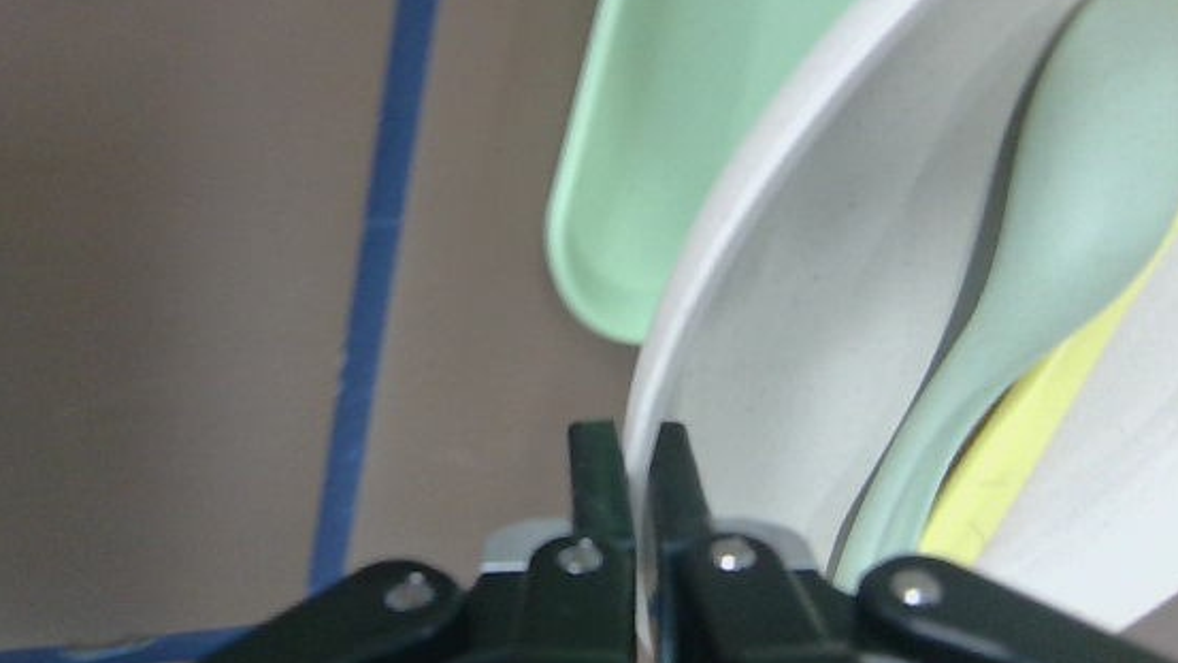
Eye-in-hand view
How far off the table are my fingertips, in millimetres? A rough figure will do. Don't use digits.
One hundred four millimetres.
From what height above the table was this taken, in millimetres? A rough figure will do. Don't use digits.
Two hundred twenty-three millimetres.
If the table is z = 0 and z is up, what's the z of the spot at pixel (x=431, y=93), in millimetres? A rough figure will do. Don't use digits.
Zero millimetres.
